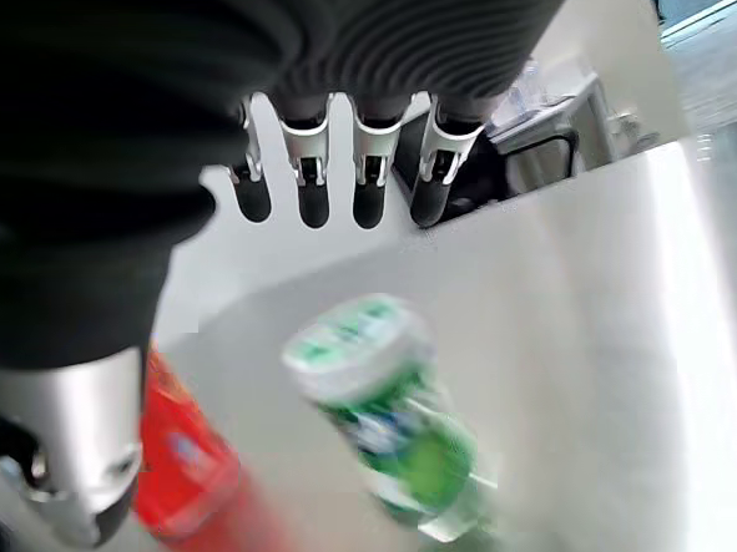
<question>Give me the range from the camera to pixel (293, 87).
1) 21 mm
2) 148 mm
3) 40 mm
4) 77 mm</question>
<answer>4) 77 mm</answer>
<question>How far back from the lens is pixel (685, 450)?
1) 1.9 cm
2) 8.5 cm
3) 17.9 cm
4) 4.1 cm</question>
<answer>3) 17.9 cm</answer>
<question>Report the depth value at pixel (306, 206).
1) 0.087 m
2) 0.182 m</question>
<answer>2) 0.182 m</answer>
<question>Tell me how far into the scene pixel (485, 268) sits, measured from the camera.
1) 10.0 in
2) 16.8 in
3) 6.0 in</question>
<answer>2) 16.8 in</answer>
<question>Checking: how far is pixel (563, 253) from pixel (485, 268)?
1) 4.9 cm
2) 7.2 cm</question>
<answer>2) 7.2 cm</answer>
